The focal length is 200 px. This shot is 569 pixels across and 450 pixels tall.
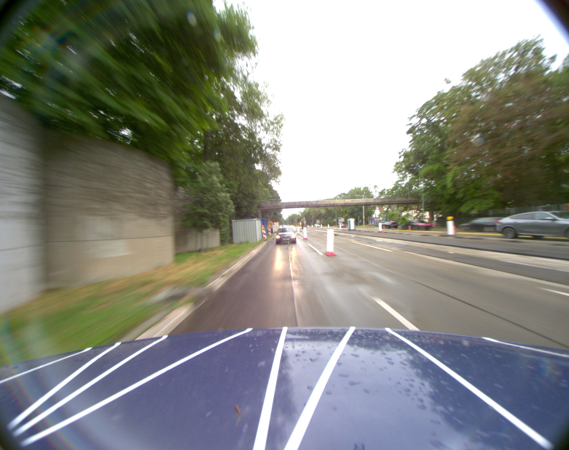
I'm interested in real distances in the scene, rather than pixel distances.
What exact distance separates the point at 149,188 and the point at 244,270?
178 inches

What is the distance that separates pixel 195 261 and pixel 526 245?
695 inches

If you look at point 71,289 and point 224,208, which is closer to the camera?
point 71,289

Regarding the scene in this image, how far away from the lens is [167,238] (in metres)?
8.20

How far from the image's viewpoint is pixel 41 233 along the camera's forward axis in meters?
5.23

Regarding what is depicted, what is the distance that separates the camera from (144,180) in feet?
22.9

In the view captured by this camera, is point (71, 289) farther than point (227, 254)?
No

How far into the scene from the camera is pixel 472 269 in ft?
23.2

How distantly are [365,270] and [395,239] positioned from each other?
13074 mm

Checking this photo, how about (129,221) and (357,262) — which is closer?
(129,221)

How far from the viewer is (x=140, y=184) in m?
6.85

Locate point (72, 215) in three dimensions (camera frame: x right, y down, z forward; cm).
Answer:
(-591, -33, 553)

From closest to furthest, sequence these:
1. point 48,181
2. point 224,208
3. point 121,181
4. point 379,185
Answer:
1. point 48,181
2. point 121,181
3. point 224,208
4. point 379,185

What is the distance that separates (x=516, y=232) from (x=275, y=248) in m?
15.4

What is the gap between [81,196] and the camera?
18.4 ft

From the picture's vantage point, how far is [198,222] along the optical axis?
1239 cm

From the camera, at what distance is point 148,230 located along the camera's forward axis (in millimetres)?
7116

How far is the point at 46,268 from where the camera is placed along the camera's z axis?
526 cm

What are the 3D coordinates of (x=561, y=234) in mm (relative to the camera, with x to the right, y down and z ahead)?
(14373, 406, 10411)

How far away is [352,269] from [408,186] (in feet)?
148

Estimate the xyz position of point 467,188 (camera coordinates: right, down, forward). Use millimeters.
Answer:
(24583, -5213, 27069)

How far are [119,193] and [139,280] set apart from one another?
284 centimetres

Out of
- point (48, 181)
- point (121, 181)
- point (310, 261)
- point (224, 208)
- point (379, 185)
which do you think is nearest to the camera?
point (48, 181)
